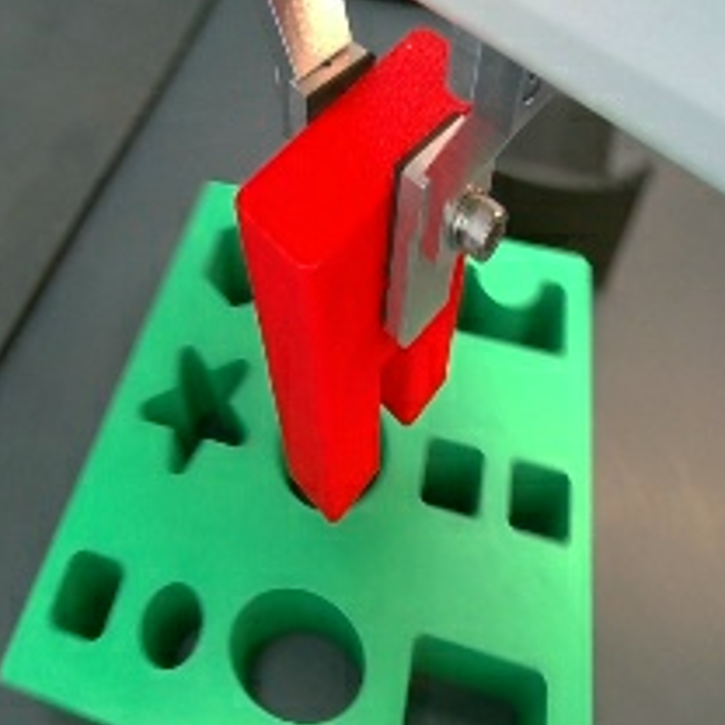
What's the camera's distance to the green block at pixel 263,573 (centimeters)? It may not be in the frame, in which case answer "unknown".
=> Around 22.8 centimetres.
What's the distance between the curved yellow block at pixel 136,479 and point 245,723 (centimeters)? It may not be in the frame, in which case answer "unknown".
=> unknown
